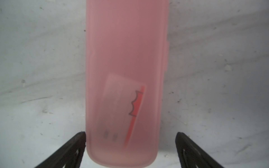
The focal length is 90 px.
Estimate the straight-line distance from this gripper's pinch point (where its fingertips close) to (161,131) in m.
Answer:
0.04

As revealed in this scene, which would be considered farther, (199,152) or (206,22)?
(206,22)

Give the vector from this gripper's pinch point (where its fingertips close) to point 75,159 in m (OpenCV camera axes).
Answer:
(-0.049, 0.010, -0.014)

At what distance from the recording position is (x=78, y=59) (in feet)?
0.35

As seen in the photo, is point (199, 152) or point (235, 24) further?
point (235, 24)

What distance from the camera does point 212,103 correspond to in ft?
0.35

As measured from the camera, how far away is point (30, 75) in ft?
0.36

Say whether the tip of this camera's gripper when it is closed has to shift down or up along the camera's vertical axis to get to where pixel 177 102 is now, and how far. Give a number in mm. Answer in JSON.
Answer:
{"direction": "up", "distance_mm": 30}

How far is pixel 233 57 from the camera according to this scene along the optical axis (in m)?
0.10

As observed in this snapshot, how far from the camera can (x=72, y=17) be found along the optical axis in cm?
10.3

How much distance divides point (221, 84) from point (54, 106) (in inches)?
7.54

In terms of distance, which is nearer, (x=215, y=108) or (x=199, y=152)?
(x=199, y=152)

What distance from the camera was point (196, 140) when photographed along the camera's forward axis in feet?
0.36

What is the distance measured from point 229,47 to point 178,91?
0.225 feet

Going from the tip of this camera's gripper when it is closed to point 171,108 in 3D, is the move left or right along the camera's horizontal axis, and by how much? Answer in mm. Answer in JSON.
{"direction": "right", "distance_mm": 45}

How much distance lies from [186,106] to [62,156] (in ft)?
0.40

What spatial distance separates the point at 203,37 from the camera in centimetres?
10.1

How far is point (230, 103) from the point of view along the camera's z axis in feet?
0.35

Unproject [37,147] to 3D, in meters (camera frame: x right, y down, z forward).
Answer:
(-0.116, 0.073, 0.115)

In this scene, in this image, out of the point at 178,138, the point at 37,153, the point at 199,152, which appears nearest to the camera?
the point at 199,152

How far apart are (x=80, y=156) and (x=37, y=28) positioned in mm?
134

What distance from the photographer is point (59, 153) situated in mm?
66

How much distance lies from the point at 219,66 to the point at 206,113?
0.05 meters

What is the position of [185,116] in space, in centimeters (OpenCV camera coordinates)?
(6.2, 3.5, 10.8)

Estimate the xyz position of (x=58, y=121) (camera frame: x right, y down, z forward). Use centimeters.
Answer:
(-8.7, 4.2, 11.2)

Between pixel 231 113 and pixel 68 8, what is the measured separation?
0.21 m

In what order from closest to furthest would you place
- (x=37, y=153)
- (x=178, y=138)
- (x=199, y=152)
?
(x=199, y=152) → (x=178, y=138) → (x=37, y=153)
